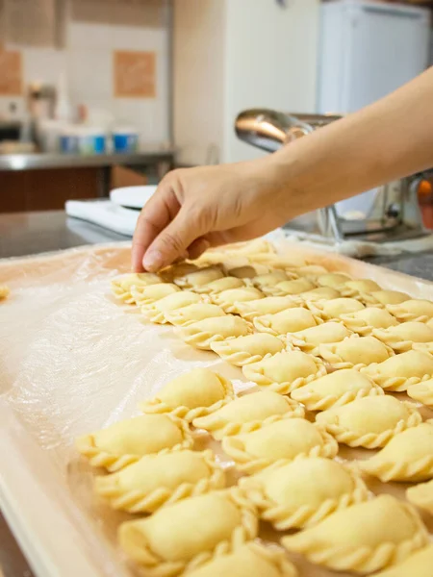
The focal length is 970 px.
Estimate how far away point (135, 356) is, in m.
0.708
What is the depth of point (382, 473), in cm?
56.5
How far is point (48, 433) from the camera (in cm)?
60.9
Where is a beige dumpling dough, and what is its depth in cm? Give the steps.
Position in the image: (362, 536)
Edge pixels: (289, 549), (423, 526)
Span in the image = √((423 - 289)² + (549 - 526)²) = 136 px
Real span ≈ 7.3 cm
Distance from the camera = focal length · real span / span in the image = 970 · 7.3 / 136 = 52.1 cm
